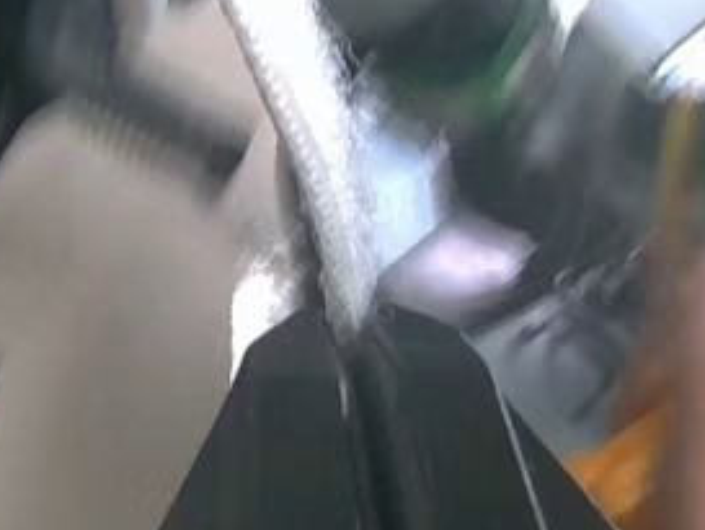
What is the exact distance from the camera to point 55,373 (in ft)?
0.85

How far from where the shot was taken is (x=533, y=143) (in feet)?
1.17

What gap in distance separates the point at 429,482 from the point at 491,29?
0.864 feet

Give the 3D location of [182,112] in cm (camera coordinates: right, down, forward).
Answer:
(-3.3, -3.0, 19.6)

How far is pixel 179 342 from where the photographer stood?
12.38 inches

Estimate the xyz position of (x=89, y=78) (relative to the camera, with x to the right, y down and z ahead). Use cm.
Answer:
(-5.0, -3.5, 18.9)

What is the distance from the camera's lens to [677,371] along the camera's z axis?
100.3cm

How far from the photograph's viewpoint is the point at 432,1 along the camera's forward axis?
0.976 feet

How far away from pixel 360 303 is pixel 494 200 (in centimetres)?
29.3

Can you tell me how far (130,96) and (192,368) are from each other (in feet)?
0.43

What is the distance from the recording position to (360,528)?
6.3 cm

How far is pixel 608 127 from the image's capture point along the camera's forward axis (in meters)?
0.36

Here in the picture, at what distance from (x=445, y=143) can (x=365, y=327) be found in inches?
10.89

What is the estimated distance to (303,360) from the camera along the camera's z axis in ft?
0.26

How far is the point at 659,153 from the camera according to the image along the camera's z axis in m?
0.36

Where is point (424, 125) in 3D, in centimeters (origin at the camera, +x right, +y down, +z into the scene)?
(2.3, -4.6, 34.3)
